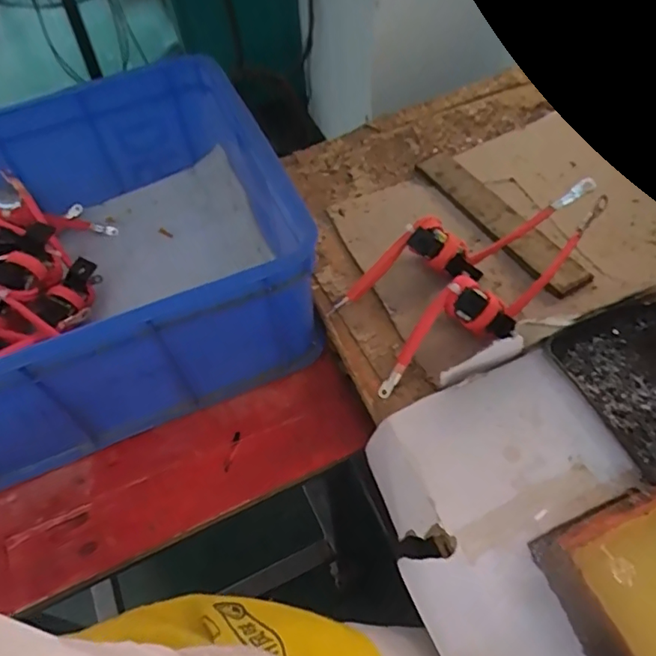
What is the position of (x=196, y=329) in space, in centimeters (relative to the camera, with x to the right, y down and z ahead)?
(-13.4, 0.2, 56.8)

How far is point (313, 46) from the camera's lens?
1.606m

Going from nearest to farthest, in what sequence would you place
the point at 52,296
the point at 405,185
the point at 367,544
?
the point at 52,296, the point at 405,185, the point at 367,544

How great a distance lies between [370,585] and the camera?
112.0cm

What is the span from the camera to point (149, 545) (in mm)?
594

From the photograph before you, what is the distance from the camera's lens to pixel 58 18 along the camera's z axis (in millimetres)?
1444

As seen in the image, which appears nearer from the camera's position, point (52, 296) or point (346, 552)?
point (52, 296)

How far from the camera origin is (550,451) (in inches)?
21.50

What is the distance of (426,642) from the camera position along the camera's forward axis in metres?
0.511

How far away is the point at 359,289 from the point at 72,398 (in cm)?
34.2

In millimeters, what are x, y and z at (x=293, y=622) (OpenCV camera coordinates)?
(-30, 262, 495)

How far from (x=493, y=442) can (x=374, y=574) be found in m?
0.687

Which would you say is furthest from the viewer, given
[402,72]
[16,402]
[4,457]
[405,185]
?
[402,72]

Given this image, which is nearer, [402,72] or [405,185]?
[405,185]

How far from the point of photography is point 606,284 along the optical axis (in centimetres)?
67.4

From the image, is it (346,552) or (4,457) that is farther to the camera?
(346,552)

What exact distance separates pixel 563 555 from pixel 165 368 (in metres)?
0.417

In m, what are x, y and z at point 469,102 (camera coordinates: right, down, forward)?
(0.226, -0.360, 0.891)

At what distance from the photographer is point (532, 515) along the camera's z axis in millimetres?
512

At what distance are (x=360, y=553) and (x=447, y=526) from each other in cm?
67.6

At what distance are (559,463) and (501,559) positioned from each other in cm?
11.2

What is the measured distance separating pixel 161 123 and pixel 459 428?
1.900 feet

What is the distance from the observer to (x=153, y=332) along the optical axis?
0.539 meters
